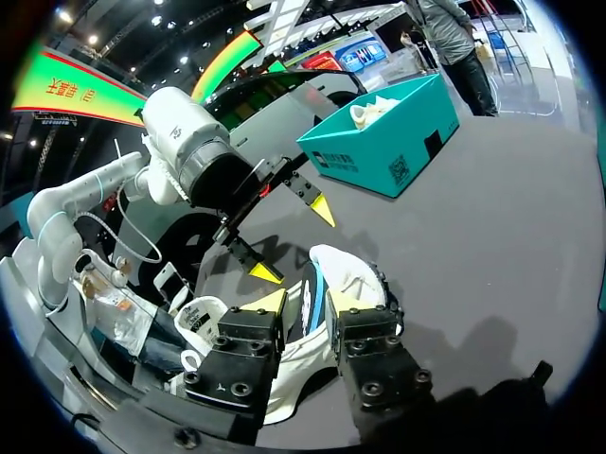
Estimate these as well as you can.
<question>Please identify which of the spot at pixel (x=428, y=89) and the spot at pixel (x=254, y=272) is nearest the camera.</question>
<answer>The spot at pixel (x=254, y=272).</answer>
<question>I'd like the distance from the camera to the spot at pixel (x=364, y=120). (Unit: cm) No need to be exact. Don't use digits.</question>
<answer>Fifty-two centimetres.</answer>
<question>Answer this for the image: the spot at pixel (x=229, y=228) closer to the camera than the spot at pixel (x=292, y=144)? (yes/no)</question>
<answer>Yes.</answer>
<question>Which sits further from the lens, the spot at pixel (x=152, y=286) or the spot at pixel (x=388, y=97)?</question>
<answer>The spot at pixel (x=152, y=286).</answer>
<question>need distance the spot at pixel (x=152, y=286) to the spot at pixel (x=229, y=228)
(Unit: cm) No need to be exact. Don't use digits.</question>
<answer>Three hundred twelve centimetres.</answer>
